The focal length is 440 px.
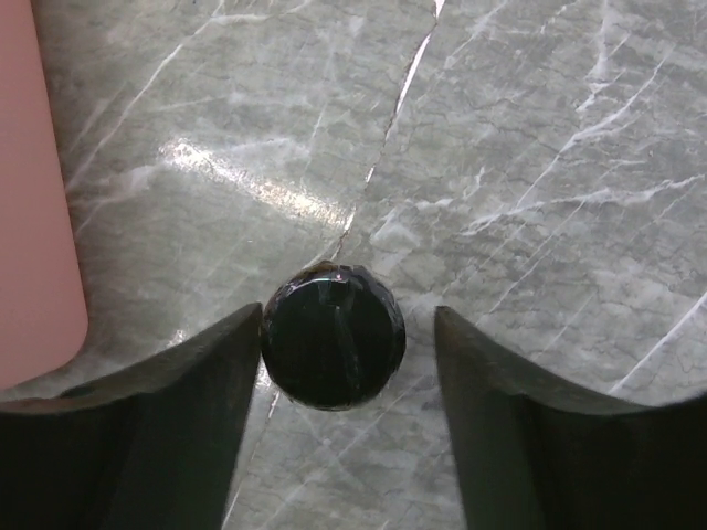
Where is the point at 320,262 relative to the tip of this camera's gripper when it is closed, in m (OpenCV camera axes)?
(-0.016, -0.019, 0.077)

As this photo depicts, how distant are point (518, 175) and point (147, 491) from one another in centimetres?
21.2

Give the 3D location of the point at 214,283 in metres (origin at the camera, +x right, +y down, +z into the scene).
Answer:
(-0.077, 0.011, 0.226)

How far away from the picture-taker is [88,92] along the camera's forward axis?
9.05 inches

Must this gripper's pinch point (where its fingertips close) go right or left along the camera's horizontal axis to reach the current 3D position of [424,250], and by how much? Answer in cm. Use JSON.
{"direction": "right", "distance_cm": 3.8}

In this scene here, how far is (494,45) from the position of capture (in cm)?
23.0

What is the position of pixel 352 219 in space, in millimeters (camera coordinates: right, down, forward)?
(-5, -23, 227)

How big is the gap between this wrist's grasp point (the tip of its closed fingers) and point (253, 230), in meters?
0.10

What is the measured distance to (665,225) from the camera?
8.91 inches

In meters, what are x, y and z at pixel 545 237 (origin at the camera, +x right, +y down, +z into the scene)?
(0.096, -0.013, 0.226)

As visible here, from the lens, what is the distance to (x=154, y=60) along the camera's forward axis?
0.23 meters

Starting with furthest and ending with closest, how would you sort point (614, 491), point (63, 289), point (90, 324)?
point (90, 324) → point (63, 289) → point (614, 491)

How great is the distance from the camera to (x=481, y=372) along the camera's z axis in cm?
8.9

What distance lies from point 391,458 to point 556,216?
15.2cm

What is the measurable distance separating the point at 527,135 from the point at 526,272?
7.2 cm

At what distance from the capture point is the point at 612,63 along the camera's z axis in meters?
0.23

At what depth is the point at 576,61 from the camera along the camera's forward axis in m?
0.23

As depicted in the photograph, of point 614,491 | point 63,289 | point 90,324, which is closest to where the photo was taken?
point 614,491

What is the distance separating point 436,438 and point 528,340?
6.9 cm

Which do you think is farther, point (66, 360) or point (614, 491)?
point (66, 360)

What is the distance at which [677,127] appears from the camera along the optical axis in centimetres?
22.8

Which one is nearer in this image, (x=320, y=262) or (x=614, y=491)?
(x=614, y=491)

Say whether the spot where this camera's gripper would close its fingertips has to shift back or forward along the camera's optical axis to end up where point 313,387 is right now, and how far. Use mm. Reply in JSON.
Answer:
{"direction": "back", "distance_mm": 31}

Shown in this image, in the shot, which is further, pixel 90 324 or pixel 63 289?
pixel 90 324

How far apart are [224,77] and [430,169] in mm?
120

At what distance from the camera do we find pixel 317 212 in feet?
0.74

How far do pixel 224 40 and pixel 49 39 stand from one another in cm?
9.5
